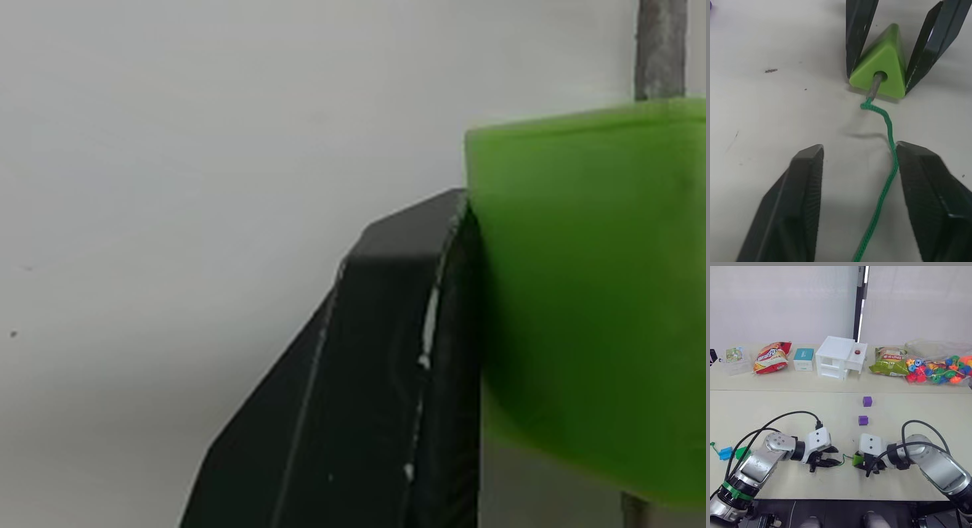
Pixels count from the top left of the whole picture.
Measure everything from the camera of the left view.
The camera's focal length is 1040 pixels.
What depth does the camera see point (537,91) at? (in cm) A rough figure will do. 10
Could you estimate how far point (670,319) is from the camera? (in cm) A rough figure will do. 8
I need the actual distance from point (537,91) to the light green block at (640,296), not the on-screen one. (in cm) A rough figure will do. 3
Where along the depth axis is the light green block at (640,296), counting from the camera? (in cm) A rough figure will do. 8
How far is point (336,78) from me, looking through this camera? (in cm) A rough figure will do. 10
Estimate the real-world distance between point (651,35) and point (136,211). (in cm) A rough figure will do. 5
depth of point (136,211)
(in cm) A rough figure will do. 10
